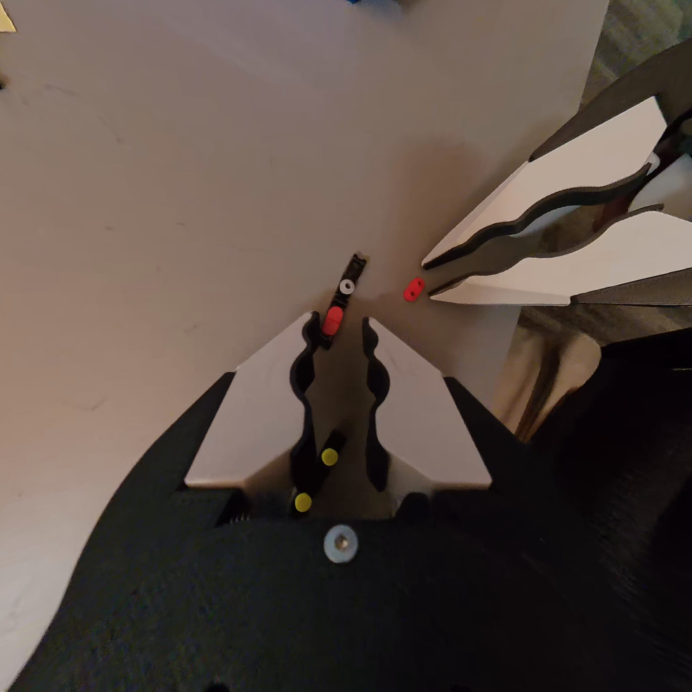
Depth of the surface at (x=51, y=235) from the viewer in m?
0.124
Is the camera closer to the surface at (x=629, y=471) than to the surface at (x=632, y=229)? (Y/N)
N
Depth estimate for the surface at (x=378, y=385), please. Report lengths in m.
0.106
From this vantage point, how far off is the surface at (x=602, y=332) in m?
1.256
Find the depth of the surface at (x=651, y=403). Report lengths in m.
0.200
